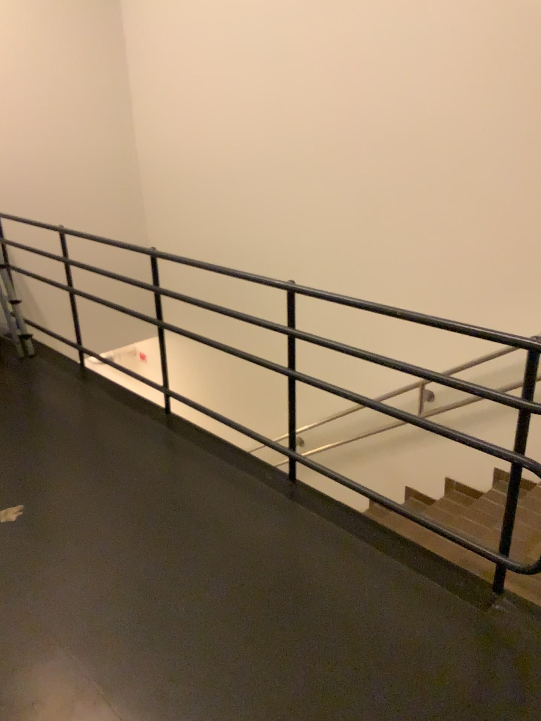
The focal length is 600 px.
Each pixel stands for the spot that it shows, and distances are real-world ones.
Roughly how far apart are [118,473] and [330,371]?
162cm

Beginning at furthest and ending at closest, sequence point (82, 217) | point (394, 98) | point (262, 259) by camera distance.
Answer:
1. point (82, 217)
2. point (262, 259)
3. point (394, 98)

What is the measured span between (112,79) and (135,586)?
3895 millimetres

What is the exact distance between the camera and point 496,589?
1.97 meters

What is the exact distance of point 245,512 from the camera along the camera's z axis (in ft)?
7.94

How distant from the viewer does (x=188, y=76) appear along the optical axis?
416 centimetres

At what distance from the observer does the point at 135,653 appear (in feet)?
5.90

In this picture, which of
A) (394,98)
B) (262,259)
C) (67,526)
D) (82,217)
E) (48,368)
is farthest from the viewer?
(82,217)

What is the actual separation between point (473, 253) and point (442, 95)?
767 mm

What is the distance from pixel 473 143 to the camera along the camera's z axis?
284cm

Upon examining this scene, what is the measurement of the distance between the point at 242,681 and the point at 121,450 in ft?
4.69

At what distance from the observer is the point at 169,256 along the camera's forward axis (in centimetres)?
282

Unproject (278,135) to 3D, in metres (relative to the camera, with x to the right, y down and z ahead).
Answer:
(0.06, -1.34, 3.72)

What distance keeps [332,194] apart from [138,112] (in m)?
2.02

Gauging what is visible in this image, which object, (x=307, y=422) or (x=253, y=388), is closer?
(x=307, y=422)

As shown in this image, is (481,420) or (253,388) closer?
(481,420)

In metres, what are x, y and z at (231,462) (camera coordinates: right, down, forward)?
(-0.18, 0.50, 2.78)

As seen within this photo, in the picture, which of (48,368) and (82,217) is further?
(82,217)

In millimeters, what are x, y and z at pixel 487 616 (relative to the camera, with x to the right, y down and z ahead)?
(685, 830, 1896)

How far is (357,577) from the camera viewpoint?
2062 mm

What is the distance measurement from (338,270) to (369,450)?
1.20 m

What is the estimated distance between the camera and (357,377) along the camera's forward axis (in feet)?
12.2

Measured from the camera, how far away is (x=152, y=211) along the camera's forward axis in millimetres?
4934
